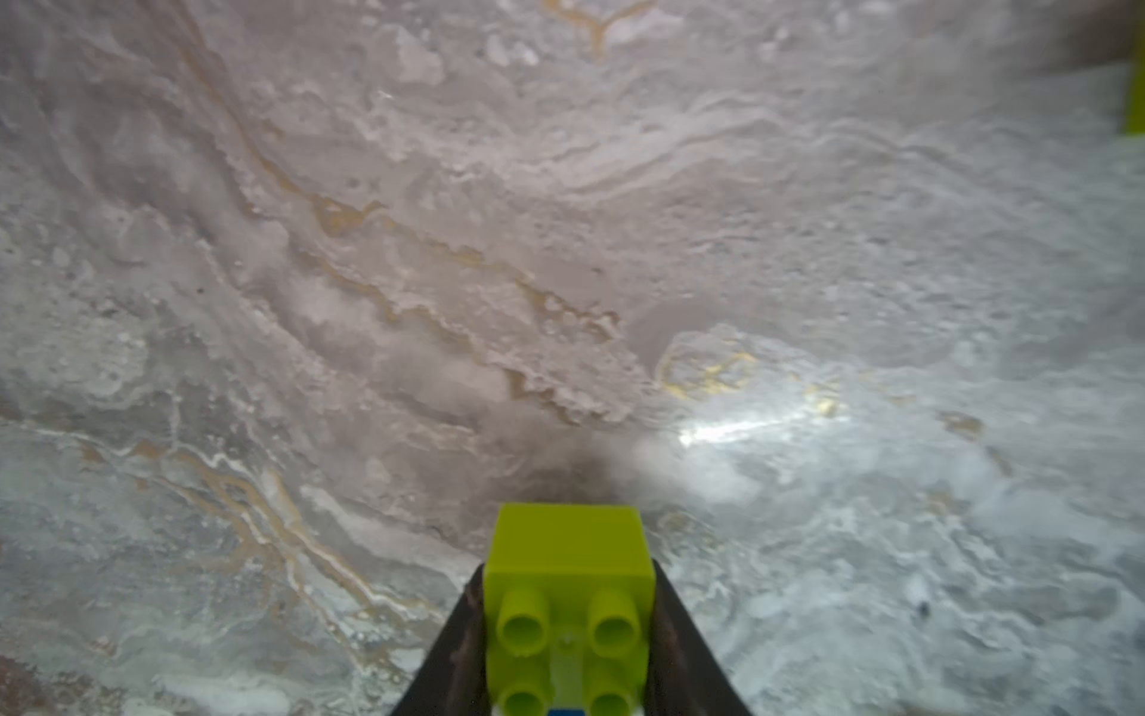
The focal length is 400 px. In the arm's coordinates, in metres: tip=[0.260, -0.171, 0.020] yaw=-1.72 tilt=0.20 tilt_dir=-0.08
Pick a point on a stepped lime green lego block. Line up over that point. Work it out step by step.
Stepped lime green lego block: pixel (570, 577)
Going straight down, the gripper lands at: (568, 578)
Offset right in the picture: about 0.001 m
Offset up in the picture: about 0.015 m
Picture right, in the arm's axes = (cos(yaw), sin(yaw)) = (cos(-1.72), sin(-1.72)) = (-0.149, -0.989)
Picture up, in the arm's axes = (-sin(yaw), cos(yaw)) = (0.989, -0.149)
Move = offset right * picture right + offset up * picture up = 0.001 * (-0.149, -0.989) + 0.015 * (0.989, -0.149) = (0.015, -0.003) m
Target = tip + move = (0.260, -0.171) + (0.015, -0.003) = (0.275, -0.174) m
Length of the move = sqrt(0.015^2 + (-0.003)^2) = 0.015 m
Lined up before moving (within 0.02 m)? 0.015 < 0.02, so yes
